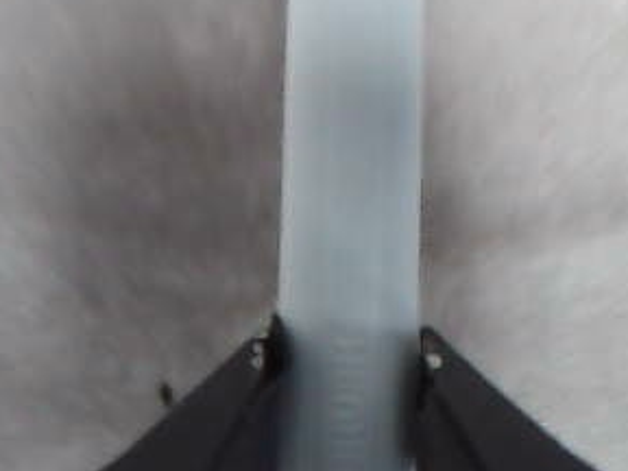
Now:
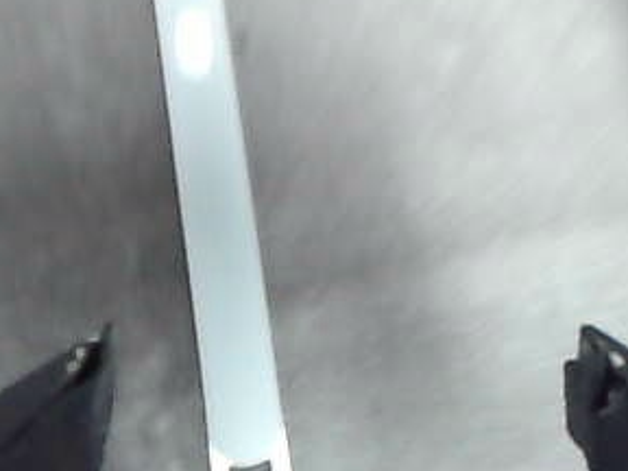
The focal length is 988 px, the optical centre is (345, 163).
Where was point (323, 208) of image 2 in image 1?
[471, 156]
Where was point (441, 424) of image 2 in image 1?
[601, 415]
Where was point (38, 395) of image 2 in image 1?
on the gripper
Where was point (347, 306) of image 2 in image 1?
[494, 270]
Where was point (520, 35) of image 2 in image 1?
out of view
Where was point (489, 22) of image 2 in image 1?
out of view
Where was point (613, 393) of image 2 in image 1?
on the gripper
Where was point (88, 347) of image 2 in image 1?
on the gripper
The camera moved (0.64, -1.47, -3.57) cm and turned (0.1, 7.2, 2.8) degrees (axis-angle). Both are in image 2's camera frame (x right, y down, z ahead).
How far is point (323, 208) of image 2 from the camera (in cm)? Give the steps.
Same point in image 1: (471, 156)
Lens distortion: small
Without the rotation = (471, 156) rotated by (-0.1, -7.2, -2.8) degrees = (346, 155)
Shift in y = 155 − 208 = -53 px
Pixels from centre = 155 − 163 = -8 px
Depth = (focal length × move down − pixels from centre × move ahead) / shift = (988 × (-1.47) − (-8) × (-3.57)) / (-53) = (-1452.36 − 28.56) / (-53) = -1480.92 / (-53) = 27.9 cm
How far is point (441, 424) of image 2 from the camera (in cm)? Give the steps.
Same point in image 1: (601, 415)
Lens distortion: small
Without the rotation = (601, 415) rotated by (-0.1, -7.2, -2.8) degrees = (484, 401)
Shift in x = 484 − 441 = 43 px
Pixels from centre = 484 − 345 = 139 px
Depth = (focal length × move right − pixels from centre × move ahead) / shift = (988 × 0.64 − 139 × (-3.57)) / 43 = (632.32 − (-496.23)) / 43 = 1128.55 / 43 = 26.2 cm
